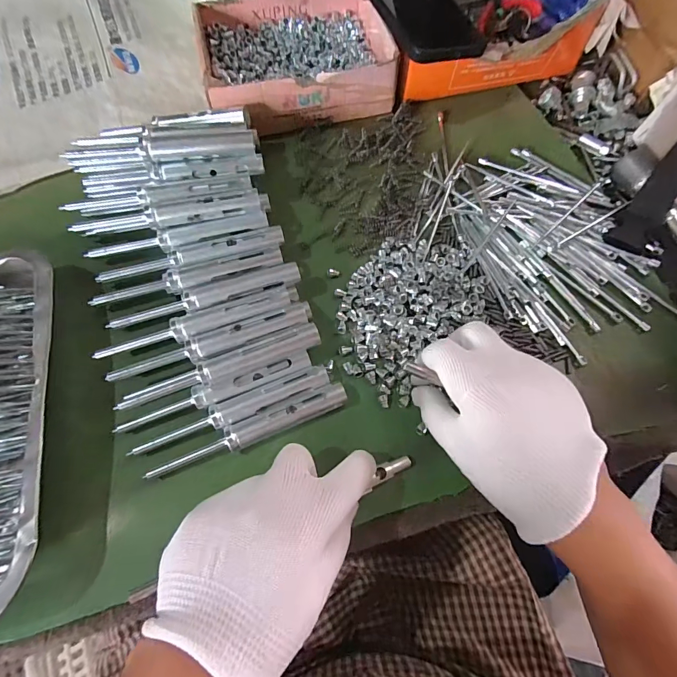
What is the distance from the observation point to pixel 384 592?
0.393m

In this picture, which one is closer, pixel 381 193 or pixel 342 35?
pixel 381 193

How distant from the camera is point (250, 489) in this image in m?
0.213

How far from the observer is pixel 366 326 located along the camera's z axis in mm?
309

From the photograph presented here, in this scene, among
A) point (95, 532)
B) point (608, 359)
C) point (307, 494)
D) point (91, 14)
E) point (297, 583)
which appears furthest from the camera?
point (91, 14)

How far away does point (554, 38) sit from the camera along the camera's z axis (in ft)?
1.141

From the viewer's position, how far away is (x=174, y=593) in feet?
0.608

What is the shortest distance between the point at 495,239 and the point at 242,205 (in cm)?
21.3

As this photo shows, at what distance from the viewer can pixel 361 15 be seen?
1.343 ft

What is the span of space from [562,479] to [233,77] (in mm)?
445

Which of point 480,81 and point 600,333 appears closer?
point 600,333

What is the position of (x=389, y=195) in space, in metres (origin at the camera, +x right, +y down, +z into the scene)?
(0.047, -0.130, 0.353)

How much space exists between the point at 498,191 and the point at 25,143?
1.491 feet

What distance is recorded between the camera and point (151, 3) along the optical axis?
448mm

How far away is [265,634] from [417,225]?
0.307 m

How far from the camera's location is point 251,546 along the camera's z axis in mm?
187

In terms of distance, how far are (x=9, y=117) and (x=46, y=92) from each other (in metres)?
0.045

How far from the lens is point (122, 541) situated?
0.258m

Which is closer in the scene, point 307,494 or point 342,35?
point 307,494

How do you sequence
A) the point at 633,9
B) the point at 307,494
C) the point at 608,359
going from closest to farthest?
1. the point at 307,494
2. the point at 608,359
3. the point at 633,9

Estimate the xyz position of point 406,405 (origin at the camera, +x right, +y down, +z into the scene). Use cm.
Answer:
(5.0, 4.9, 28.7)

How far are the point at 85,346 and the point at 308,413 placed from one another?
0.199 metres

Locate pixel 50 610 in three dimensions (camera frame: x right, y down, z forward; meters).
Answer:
(-0.183, 0.173, 0.248)
